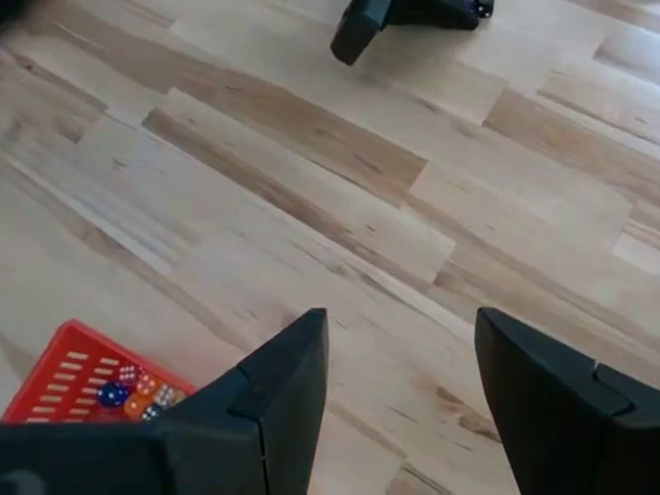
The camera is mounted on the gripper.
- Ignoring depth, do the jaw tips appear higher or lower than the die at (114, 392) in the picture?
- Higher
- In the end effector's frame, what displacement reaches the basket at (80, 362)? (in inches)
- 7.6 in to the left, 4.4 in down and 5.6 in forward
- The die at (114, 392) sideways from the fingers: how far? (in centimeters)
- 18.0 cm to the left
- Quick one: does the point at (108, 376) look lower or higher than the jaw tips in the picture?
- Lower
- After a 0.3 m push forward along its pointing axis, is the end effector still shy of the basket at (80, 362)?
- No
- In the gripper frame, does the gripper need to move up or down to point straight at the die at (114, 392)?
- Down
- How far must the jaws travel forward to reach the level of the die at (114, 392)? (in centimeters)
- About 14.7 cm
